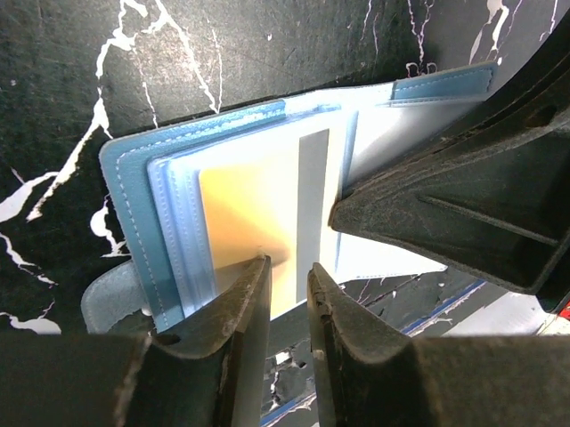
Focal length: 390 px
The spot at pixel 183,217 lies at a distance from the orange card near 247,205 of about 0.9 inches.
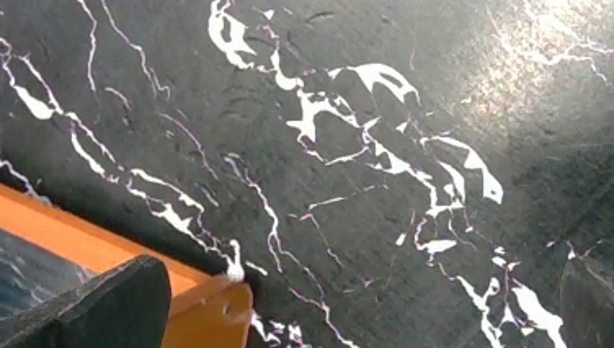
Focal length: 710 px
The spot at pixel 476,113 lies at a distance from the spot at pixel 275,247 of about 4.4 inches.
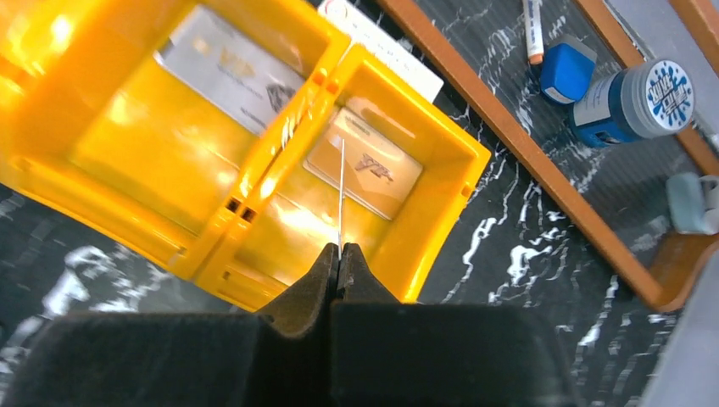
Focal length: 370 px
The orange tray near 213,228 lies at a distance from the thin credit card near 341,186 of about 4.4 inches.
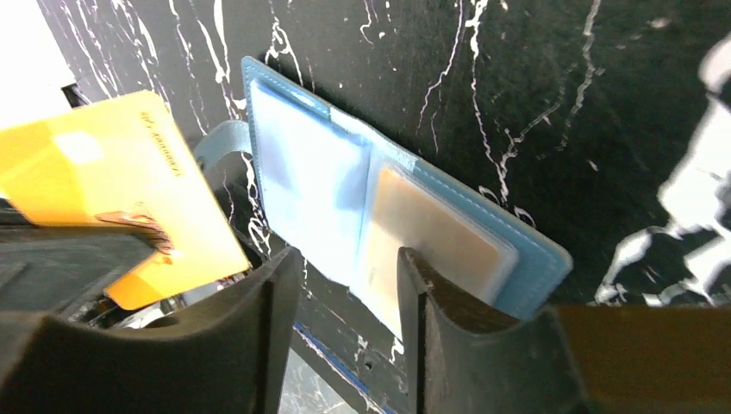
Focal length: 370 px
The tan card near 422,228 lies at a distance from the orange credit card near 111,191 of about 4.2 inches.
